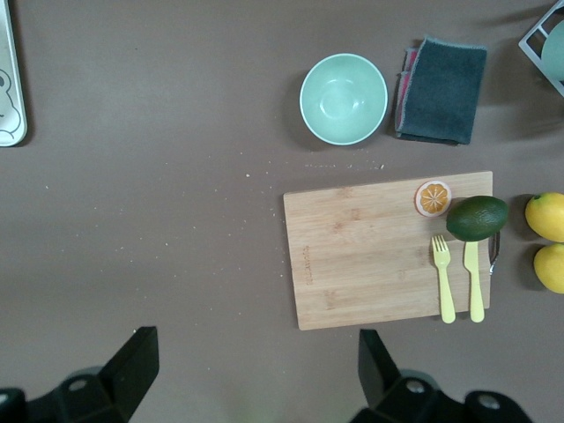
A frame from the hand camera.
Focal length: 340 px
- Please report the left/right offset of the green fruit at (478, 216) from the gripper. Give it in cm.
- Roughly 29.1 centimetres to the right for the green fruit at (478, 216).
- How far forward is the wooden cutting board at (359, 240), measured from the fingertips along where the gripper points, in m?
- The wooden cutting board at (359, 240) is 0.381 metres ahead.
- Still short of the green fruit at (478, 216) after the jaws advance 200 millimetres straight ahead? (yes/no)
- Yes
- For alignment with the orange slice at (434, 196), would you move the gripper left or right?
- Pretty sure it's right.
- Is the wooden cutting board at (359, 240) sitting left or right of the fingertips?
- Right, no doubt.
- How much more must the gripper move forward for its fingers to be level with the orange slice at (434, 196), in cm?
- Approx. 37.0 centimetres.
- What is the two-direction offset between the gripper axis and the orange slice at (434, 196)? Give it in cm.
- The alignment correction needed for the orange slice at (434, 196) in the gripper's frame is 24.7 centimetres to the right and 4.3 centimetres up.
